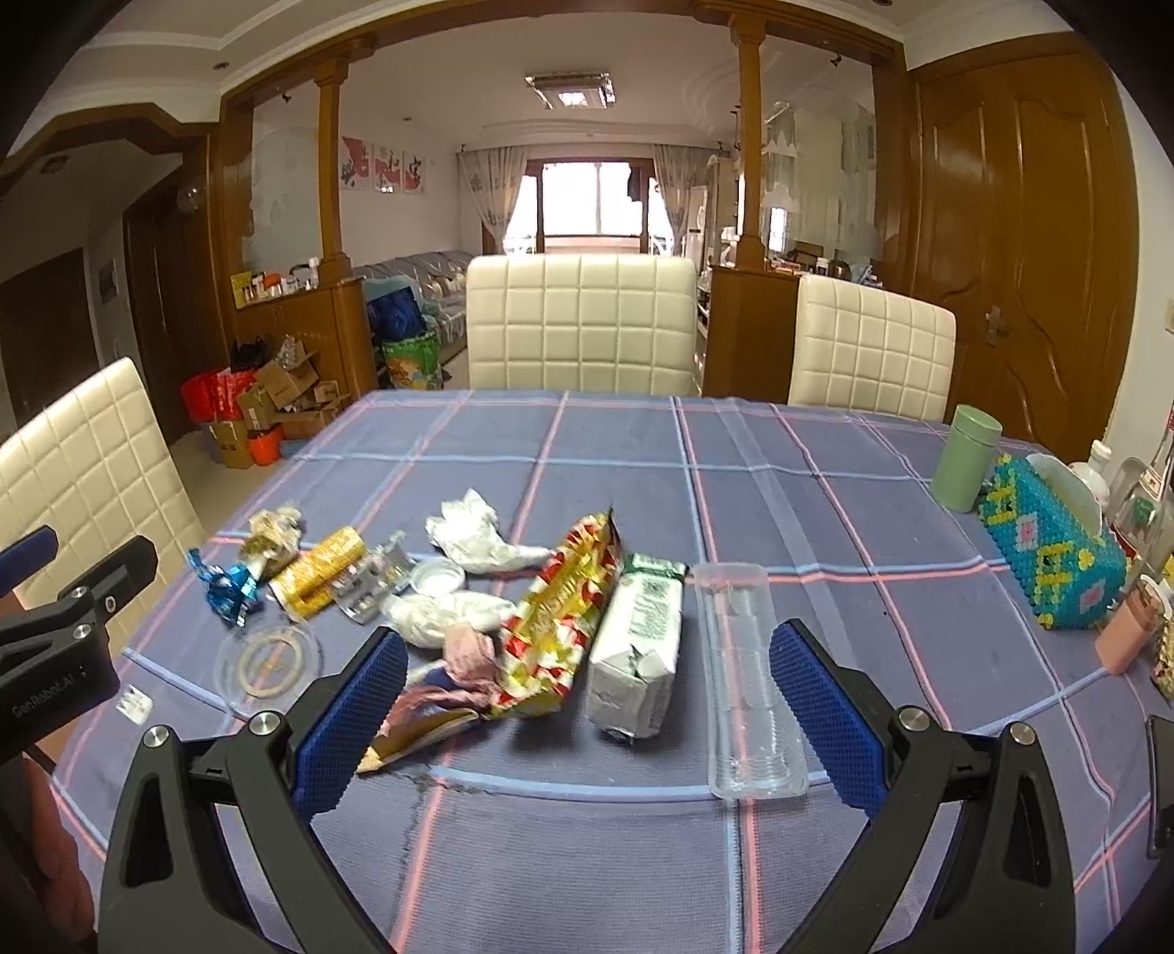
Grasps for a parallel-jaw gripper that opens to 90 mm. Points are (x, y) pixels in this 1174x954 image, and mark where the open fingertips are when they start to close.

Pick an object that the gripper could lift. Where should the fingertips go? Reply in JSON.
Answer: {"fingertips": [[586, 632], [693, 651]]}

